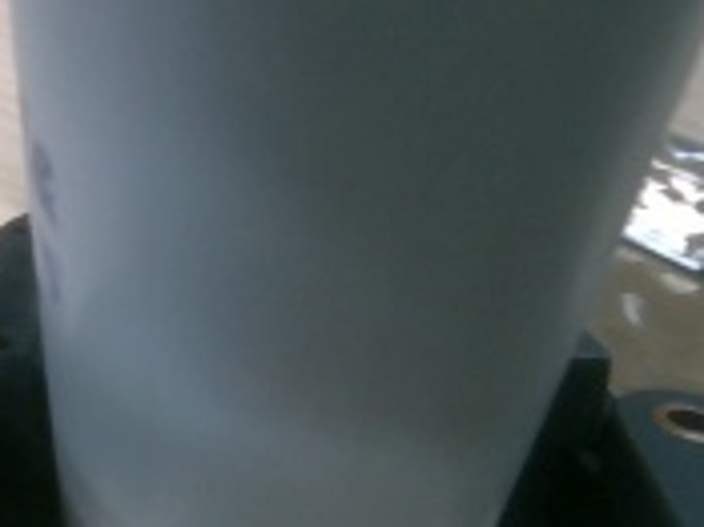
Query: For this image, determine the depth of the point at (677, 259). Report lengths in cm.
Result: Around 29.1 cm.
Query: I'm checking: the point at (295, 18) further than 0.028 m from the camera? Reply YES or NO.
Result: YES
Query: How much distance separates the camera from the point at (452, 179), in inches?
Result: Its depth is about 1.8 in.
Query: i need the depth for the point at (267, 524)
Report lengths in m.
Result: It's 0.063 m away.
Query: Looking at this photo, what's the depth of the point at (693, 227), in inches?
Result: That's 11.9 in.
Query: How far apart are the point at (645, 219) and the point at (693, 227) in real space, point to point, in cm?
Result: Approximately 1.4 cm.
